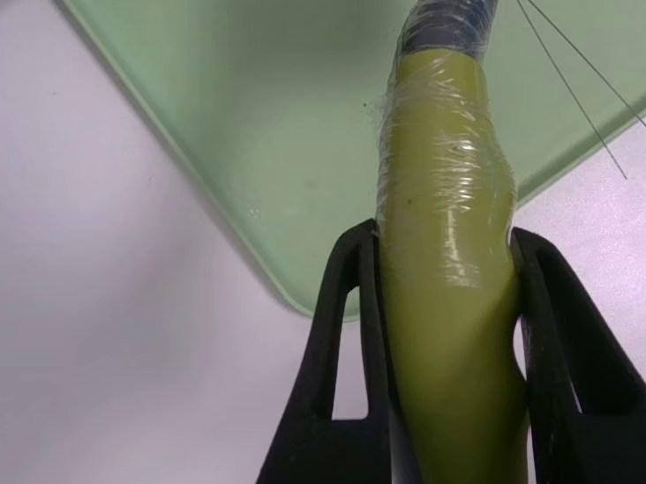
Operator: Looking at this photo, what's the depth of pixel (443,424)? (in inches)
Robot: Approximately 3.4 inches.
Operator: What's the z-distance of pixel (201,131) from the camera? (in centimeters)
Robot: I'd say 29.5 centimeters.
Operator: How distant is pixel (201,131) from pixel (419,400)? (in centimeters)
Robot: Looks like 23.3 centimeters.
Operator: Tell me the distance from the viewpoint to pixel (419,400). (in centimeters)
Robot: Maybe 8.9 centimeters.
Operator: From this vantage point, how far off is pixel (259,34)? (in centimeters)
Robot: It's 29.3 centimeters away.
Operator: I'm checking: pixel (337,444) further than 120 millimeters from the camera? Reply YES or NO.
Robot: NO
